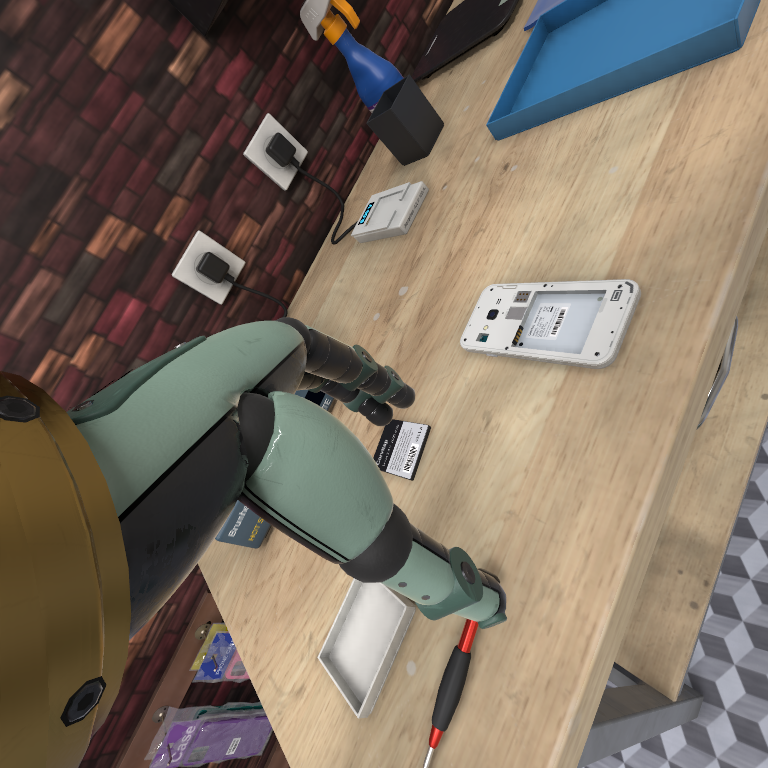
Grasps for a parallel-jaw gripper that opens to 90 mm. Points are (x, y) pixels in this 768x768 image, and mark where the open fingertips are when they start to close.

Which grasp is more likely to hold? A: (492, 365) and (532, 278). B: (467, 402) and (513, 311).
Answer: A

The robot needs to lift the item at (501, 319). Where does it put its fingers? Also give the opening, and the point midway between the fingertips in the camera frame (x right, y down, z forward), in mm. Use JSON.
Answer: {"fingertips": [[518, 371], [559, 275]], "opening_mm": 90, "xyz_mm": [126, -50, 325]}

